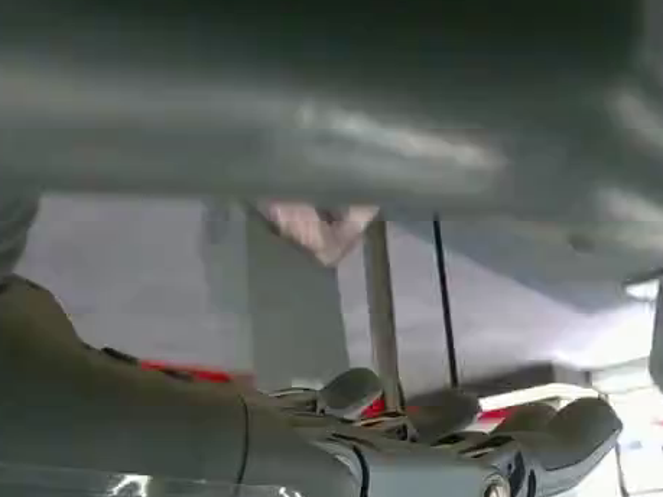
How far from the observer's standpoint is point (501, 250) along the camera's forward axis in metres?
2.522

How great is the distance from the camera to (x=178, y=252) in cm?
239.5

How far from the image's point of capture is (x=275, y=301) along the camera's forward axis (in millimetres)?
1079

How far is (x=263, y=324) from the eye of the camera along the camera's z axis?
3.434 feet
